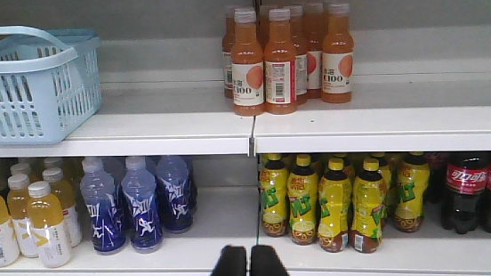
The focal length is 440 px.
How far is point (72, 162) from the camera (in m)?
1.00
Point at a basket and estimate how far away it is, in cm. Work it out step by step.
Pixel: (32, 88)
Edges: (32, 28), (32, 143)
Span in pixels = 143 - 28 = 115 px
True span ≈ 19.6 cm
Depth = focal length × true span / span in pixels = 440 × 19.6 / 115 = 75.0 cm
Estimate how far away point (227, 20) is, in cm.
95.2
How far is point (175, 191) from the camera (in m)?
1.00
